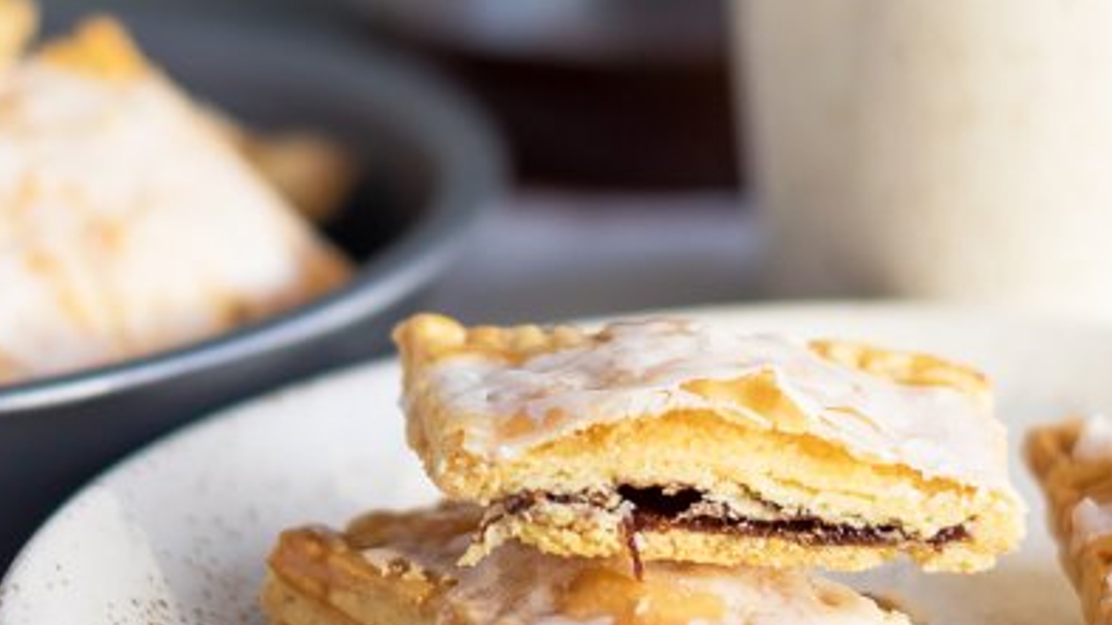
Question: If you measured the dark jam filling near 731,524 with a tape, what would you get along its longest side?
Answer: approximately 5.7 cm

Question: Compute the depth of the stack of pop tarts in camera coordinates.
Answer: approximately 48.8 cm

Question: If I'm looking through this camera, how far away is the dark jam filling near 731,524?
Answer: approximately 49.2 cm

